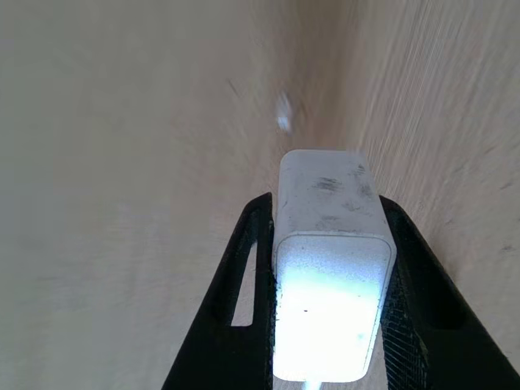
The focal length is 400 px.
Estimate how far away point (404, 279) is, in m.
0.089
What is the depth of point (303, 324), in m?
0.102
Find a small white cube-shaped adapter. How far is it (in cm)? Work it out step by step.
Pixel: (334, 246)
Edges: (274, 267), (392, 267)
Size in pixels = 392 − 274 = 118 px
Actual size ≈ 2.8 cm
Distance from the camera = focal length × actual size / size in pixels = 400 × 2.8 / 118 = 9.5 cm
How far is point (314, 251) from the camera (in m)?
0.092
